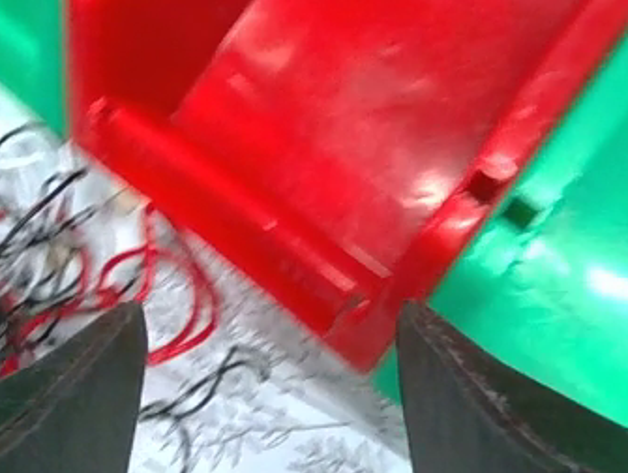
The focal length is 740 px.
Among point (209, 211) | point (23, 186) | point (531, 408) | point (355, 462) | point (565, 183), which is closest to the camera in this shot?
point (531, 408)

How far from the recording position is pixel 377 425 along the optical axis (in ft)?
0.786

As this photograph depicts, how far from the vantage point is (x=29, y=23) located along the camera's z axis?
22.6 cm

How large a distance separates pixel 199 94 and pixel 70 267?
0.256 ft

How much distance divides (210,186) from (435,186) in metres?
0.075

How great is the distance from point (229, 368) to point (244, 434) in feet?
0.073

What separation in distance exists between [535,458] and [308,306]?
13.8 cm

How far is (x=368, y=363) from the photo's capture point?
0.206 m

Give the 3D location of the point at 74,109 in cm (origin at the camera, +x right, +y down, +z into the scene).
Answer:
(-7.3, -3.9, 22.0)

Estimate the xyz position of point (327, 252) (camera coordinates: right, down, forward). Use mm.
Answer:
(3, 4, 205)

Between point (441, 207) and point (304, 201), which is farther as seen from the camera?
point (304, 201)

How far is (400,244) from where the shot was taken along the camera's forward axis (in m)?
0.240

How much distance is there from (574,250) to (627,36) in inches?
3.40

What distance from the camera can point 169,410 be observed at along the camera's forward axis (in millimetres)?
252

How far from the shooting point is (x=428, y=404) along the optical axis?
12.3 centimetres

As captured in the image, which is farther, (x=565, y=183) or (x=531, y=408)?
(x=565, y=183)

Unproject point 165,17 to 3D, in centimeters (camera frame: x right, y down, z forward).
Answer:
(-4.4, -6.5, 21.6)

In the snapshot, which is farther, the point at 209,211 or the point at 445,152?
the point at 445,152

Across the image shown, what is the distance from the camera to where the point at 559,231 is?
9.15 inches

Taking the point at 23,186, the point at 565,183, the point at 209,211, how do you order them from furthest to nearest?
the point at 23,186
the point at 209,211
the point at 565,183

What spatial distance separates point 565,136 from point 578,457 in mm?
99

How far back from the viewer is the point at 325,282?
0.666 ft

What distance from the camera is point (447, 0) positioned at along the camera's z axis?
244mm
